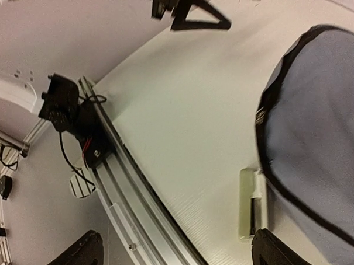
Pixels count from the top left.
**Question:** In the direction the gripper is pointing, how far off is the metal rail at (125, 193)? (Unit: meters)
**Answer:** 0.201 m

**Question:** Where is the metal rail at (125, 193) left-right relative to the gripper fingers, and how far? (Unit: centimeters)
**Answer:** 9.6 cm left

